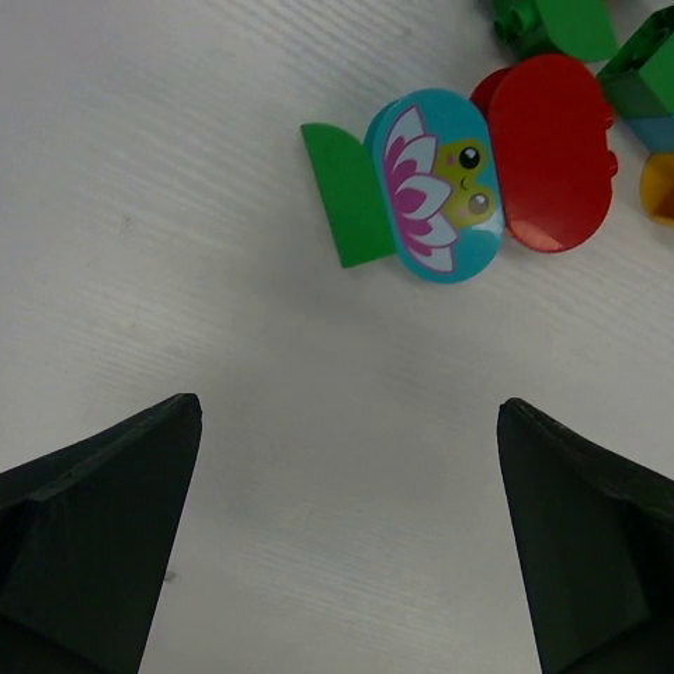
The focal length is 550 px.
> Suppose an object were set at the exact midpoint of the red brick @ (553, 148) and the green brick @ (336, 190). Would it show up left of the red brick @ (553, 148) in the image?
yes
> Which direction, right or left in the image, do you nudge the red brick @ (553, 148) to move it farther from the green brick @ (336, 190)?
right
